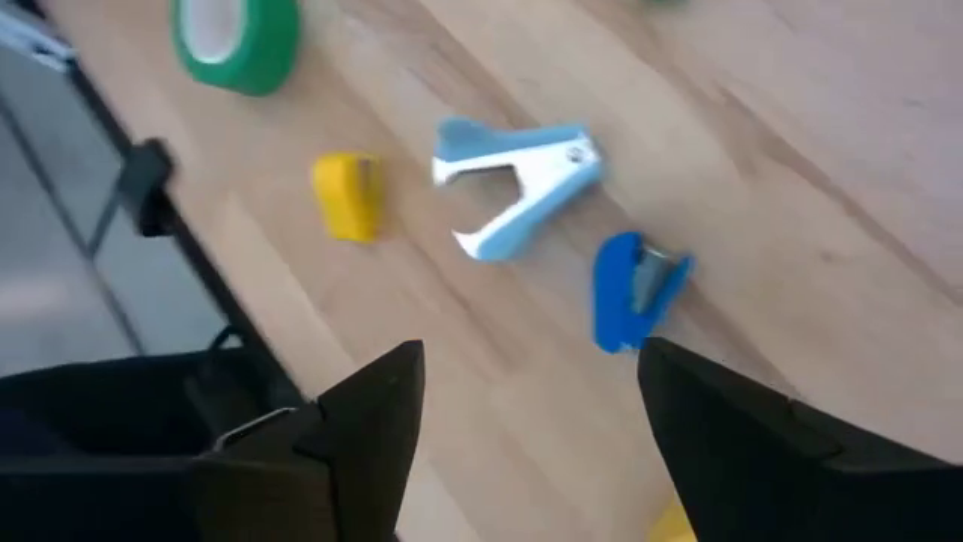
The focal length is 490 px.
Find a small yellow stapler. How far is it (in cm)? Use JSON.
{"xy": [348, 193], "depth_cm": 20.3}
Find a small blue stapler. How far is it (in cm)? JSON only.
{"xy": [635, 286], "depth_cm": 15.5}
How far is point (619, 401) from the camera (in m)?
0.178
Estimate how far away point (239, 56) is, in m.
0.216
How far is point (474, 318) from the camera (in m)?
0.203
